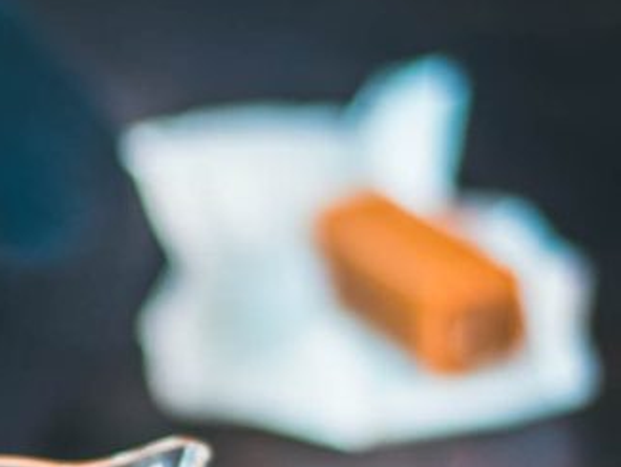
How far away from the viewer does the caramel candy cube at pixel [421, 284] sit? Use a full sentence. In camera coordinates, the caramel candy cube at pixel [421, 284] has a depth of 20.5 in.
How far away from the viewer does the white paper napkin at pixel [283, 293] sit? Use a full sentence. In camera coordinates, the white paper napkin at pixel [283, 293] has a depth of 21.8 in.
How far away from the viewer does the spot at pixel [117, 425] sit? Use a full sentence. In camera coordinates, the spot at pixel [117, 425] has a depth of 20.6 in.
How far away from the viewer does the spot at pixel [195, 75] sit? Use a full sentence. In camera coordinates, the spot at pixel [195, 75] has a depth of 26.0 in.
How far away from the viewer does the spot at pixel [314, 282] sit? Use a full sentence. In camera coordinates, the spot at pixel [314, 282] has a depth of 22.0 in.
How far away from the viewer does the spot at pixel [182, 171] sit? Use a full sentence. In camera coordinates, the spot at pixel [182, 171] has a depth of 22.6 in.
